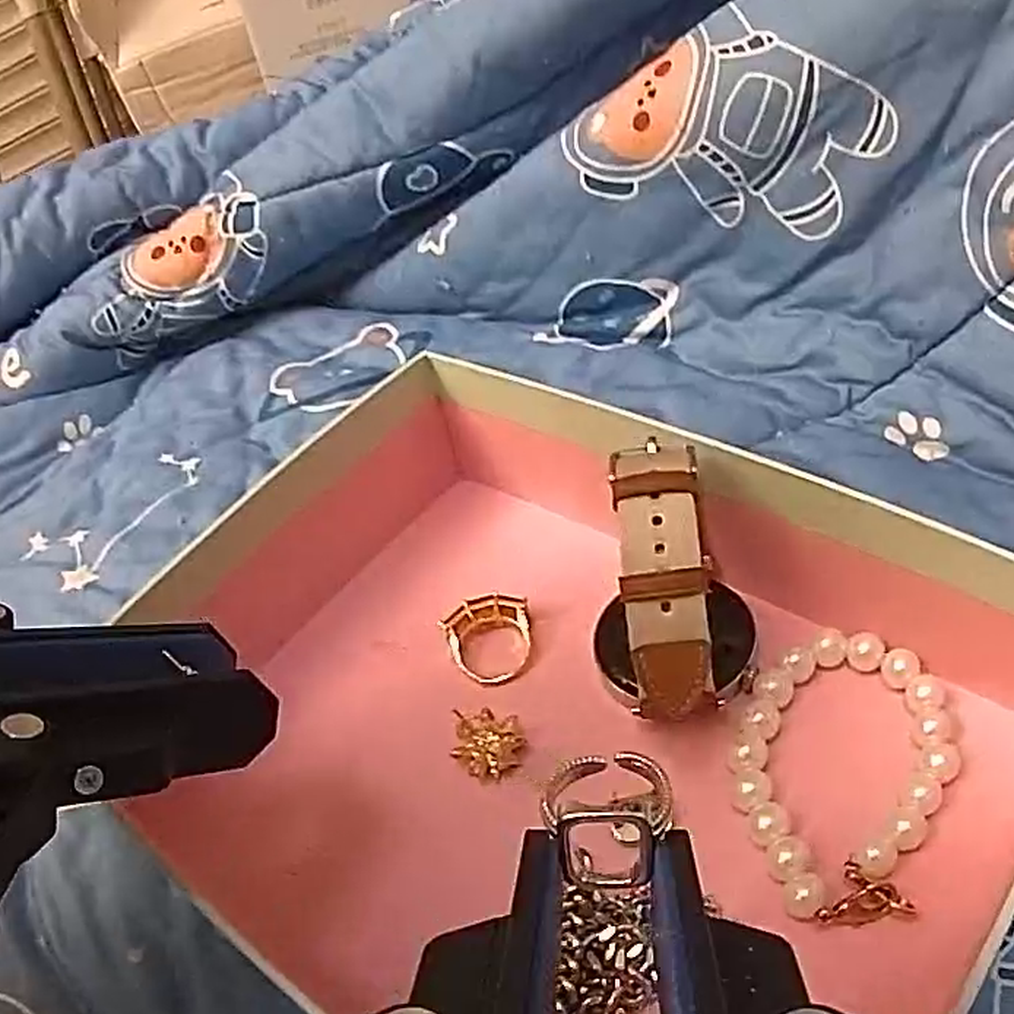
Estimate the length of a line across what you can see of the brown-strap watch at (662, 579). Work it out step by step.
Actual size ≈ 1.8 cm
Endpoints: (620, 583), (712, 575)
Size in pixels = √((712 - 620)² + (583 - 575)²) = 92 px
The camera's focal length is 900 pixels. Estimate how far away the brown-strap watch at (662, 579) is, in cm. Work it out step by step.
Distance from the camera = focal length · actual size / size in pixels = 900 · 1.8 / 92 = 17.6 cm
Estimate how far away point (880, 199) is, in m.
0.247
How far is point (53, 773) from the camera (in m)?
0.112
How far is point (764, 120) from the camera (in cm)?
24.1
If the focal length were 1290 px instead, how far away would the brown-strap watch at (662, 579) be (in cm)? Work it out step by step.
Distance from the camera = focal length · actual size / size in pixels = 1290 · 1.8 / 92 = 25.2 cm
